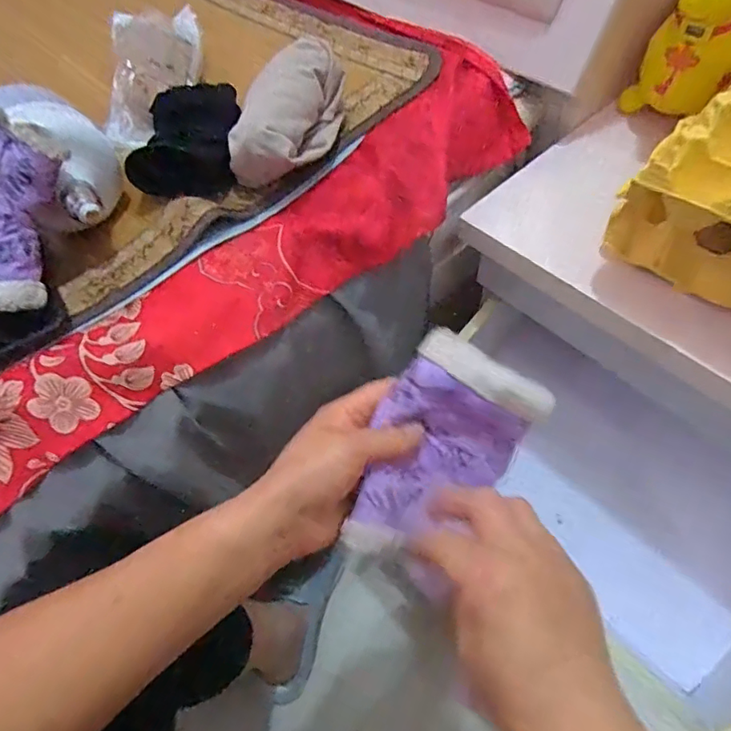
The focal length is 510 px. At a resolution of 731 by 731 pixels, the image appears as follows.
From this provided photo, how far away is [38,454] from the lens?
1.129 ft

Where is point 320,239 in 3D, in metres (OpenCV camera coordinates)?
(-0.037, -0.103, 0.413)

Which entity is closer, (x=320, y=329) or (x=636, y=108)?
(x=320, y=329)

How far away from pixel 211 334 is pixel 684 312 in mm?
370

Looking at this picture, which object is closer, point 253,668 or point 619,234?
point 619,234

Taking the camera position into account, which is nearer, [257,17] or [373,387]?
[373,387]

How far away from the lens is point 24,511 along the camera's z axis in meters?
0.342

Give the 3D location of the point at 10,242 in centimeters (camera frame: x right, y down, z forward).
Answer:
(-24.5, -8.5, 35.1)

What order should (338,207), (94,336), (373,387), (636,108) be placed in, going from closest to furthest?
(373,387)
(94,336)
(338,207)
(636,108)

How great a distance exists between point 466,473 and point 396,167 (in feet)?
0.862

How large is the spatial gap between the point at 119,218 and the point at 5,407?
0.192 m

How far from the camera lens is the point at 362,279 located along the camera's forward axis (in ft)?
1.462

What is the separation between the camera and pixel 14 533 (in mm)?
341

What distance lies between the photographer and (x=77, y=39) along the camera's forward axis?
107.0 centimetres

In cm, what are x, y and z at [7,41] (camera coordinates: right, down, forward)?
(-65.5, -59.4, 93.2)

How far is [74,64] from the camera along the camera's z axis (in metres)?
1.075

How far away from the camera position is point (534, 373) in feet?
1.785

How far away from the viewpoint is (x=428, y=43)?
0.532 m

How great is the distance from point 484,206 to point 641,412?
0.254 metres

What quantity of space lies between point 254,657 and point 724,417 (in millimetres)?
558

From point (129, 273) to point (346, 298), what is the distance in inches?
6.94

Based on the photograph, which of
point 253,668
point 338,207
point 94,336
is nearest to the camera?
point 94,336

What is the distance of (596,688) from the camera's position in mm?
222
